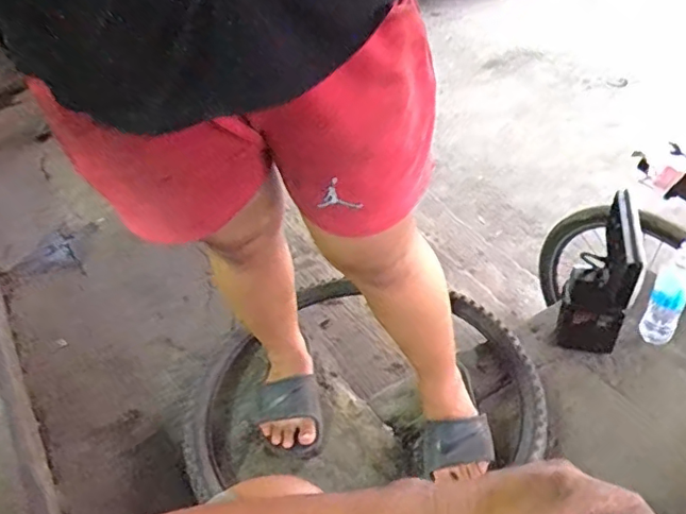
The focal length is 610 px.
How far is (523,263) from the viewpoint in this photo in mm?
2275

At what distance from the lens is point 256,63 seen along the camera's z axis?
589 millimetres

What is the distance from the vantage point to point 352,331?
62.29 inches

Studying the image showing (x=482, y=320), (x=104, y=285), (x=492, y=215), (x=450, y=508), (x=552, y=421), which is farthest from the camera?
(x=492, y=215)

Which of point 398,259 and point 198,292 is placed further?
point 198,292

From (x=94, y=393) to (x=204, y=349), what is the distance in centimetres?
24.4

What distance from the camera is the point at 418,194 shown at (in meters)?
0.74

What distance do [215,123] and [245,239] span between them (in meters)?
0.25

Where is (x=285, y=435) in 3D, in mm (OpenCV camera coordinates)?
(-100, 313, 1082)

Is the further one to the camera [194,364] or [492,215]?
[492,215]

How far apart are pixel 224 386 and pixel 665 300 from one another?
864 millimetres

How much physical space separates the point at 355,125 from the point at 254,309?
0.55 meters

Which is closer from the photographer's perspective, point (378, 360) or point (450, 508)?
point (450, 508)

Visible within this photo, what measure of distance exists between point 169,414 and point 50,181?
930mm

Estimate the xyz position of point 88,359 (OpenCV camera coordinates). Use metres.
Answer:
(-0.533, 0.216, 1.328)

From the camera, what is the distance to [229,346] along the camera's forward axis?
4.101 ft

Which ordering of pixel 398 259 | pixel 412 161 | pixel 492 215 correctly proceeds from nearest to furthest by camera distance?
pixel 412 161, pixel 398 259, pixel 492 215

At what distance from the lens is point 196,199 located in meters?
0.72

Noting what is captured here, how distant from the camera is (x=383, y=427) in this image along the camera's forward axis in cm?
111.7

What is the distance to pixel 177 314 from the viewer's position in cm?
136.8

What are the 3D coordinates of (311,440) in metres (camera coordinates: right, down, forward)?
(-0.055, 0.318, 1.070)

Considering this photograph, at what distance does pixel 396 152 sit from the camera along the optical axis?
0.67m

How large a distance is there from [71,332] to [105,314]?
0.08 m
